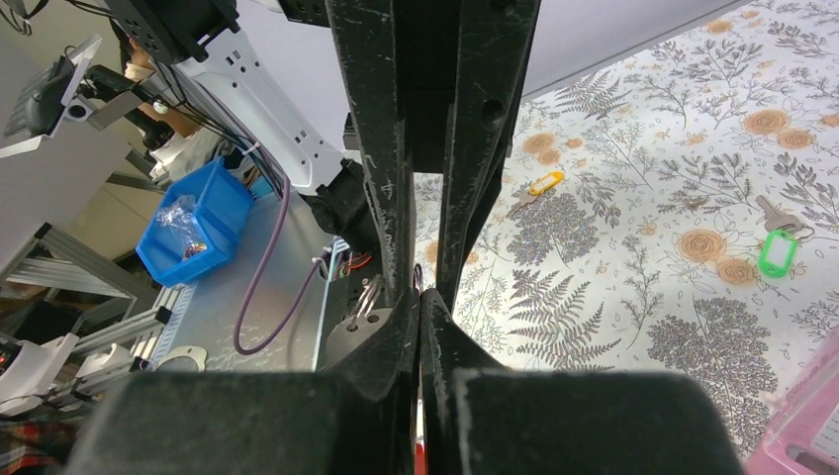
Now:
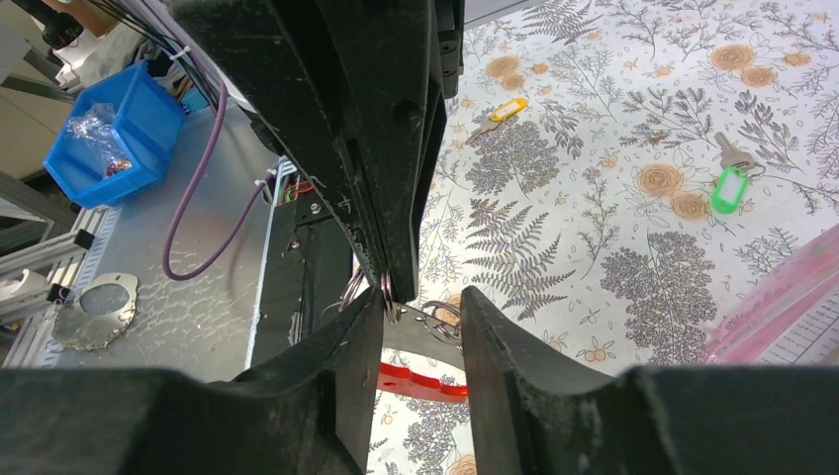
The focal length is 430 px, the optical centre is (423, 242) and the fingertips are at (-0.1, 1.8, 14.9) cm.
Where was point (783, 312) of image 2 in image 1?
[833, 377]
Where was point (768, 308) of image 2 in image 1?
[819, 373]
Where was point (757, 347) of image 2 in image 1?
[815, 421]
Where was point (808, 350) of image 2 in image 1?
out of view
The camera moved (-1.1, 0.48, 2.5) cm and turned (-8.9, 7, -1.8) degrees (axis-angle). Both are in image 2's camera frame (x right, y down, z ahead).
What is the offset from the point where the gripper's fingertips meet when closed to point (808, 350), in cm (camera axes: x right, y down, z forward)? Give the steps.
In image 1: out of view, so can't triangulate
Depth by eye ≈ 20.7 cm
Right of the camera ≈ 18.8 cm
Down from the camera ≈ 5.3 cm
Offset = (right, down, depth) - fingertips = (18.8, 5.3, 20.7) - (-0.1, 1.8, 14.9) = (18.9, 3.5, 5.8) cm
Between the fingers? no
